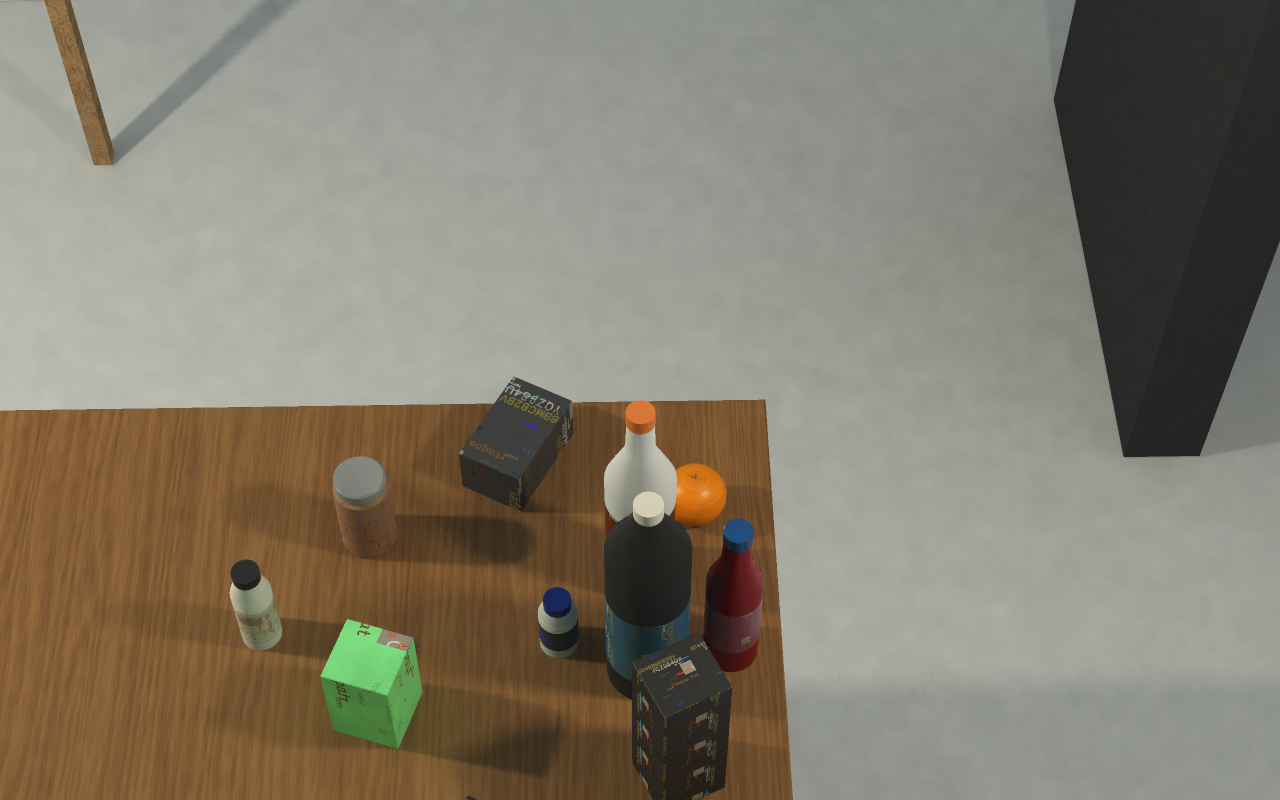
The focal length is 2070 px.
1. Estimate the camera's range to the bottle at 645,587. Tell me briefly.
About 2.03 metres.
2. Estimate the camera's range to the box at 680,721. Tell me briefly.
About 1.98 metres.
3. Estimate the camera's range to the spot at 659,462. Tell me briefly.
About 2.12 metres.
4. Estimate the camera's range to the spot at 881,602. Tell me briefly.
About 3.22 metres.
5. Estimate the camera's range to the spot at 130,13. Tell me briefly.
About 4.03 metres.
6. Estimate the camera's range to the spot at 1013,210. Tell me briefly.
About 3.72 metres.
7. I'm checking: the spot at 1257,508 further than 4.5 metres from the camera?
nope
